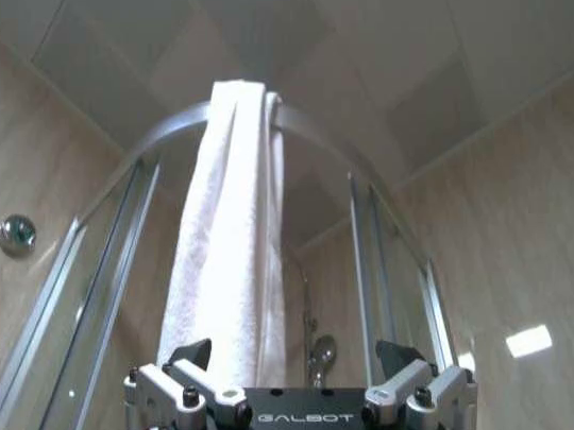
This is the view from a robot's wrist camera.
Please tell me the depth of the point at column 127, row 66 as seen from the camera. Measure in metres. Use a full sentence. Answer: Measured from the camera, the point at column 127, row 66 is 1.21 metres away.
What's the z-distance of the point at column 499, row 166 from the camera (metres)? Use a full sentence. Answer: Along the camera's viewing axis, the point at column 499, row 166 is 1.24 metres out.
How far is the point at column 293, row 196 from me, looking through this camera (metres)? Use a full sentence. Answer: The estimated depth of the point at column 293, row 196 from the camera is 1.53 metres.
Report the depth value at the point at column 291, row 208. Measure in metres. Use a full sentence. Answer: The distance between the lens and the point at column 291, row 208 is 1.57 metres.
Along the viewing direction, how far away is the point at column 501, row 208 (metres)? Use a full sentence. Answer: The distance from the camera to the point at column 501, row 208 comes out to 1.17 metres.
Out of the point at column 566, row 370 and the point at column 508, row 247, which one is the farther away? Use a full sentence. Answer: Between the point at column 566, row 370 and the point at column 508, row 247, the one lying at greater depth is the point at column 508, row 247.
